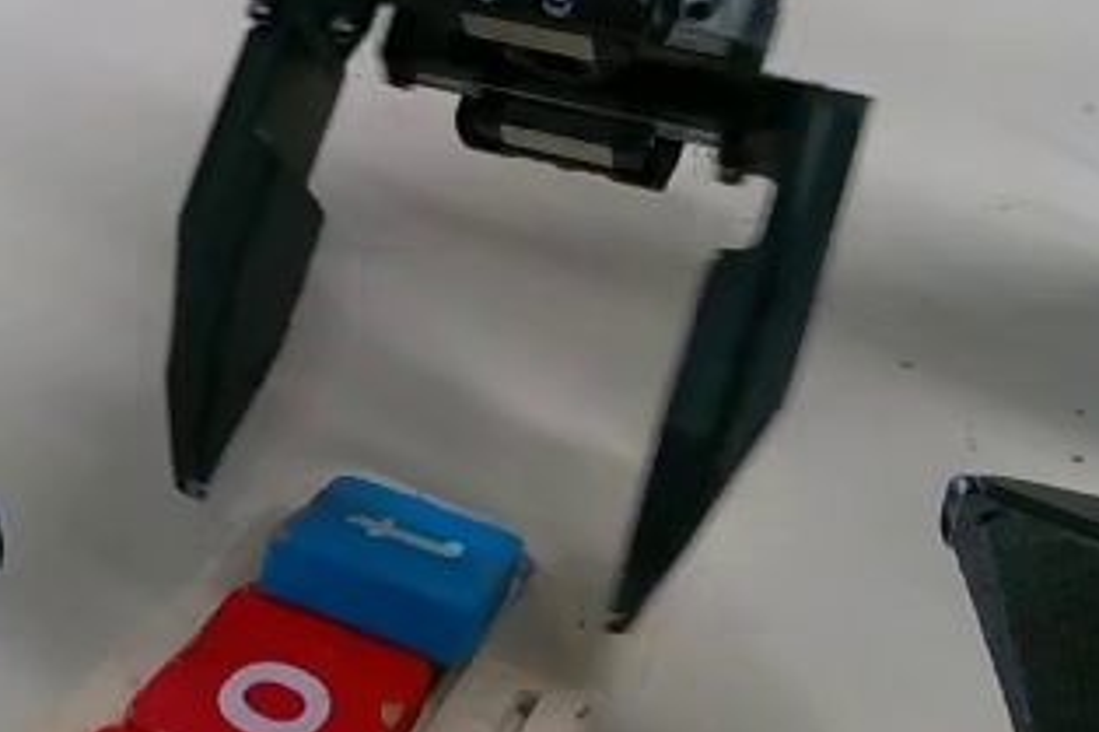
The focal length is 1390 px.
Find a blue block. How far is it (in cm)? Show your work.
Pixel: (386, 562)
Opposite edges: (291, 523), (498, 607)
Apparent size = sqrt((498 - 291)^2 + (607 - 523)^2) = 223 px
Actual size ≈ 3.1 cm
Depth = focal length * actual size / apparent size = 1390 * 3.1 / 223 = 19.3 cm
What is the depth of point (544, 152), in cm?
21.7
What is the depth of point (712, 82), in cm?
19.6
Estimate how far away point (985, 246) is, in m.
0.338
